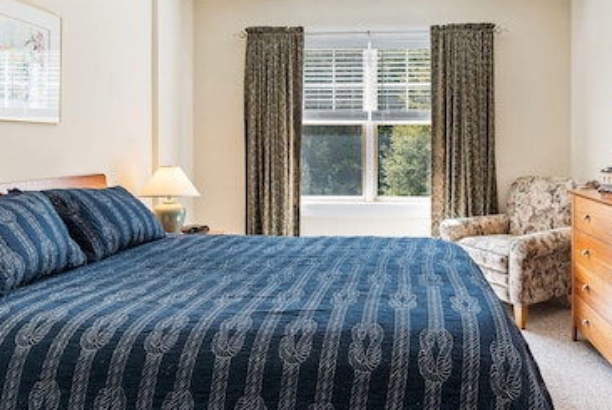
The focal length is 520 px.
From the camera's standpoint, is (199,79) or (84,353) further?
(199,79)

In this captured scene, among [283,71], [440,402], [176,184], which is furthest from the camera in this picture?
[283,71]

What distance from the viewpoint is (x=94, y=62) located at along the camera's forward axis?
3472mm

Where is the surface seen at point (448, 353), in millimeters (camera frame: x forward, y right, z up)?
(1379, 385, -394)

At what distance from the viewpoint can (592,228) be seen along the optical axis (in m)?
2.76

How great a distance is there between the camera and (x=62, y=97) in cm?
316

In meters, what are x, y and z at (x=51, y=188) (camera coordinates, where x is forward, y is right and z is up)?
(3.03, -1.38, 0.11)

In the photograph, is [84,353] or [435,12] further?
[435,12]

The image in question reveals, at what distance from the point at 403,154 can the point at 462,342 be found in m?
3.34

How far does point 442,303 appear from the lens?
1.66m

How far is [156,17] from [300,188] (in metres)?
1.81

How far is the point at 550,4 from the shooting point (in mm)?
4173

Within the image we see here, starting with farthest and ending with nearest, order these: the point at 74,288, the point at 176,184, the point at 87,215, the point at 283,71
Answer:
1. the point at 283,71
2. the point at 176,184
3. the point at 87,215
4. the point at 74,288

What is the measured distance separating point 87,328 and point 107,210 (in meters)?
1.28

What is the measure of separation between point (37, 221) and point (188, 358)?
1147 mm

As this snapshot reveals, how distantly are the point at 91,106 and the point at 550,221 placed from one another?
3394 mm

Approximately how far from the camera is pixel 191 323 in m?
1.59

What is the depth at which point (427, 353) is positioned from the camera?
1388mm

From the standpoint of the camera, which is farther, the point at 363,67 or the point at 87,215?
the point at 363,67

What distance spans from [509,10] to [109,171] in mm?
3452

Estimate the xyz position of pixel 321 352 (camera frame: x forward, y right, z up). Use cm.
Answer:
(144, 5, -39)

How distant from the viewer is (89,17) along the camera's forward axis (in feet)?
11.1

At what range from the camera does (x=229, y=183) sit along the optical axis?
4849 millimetres
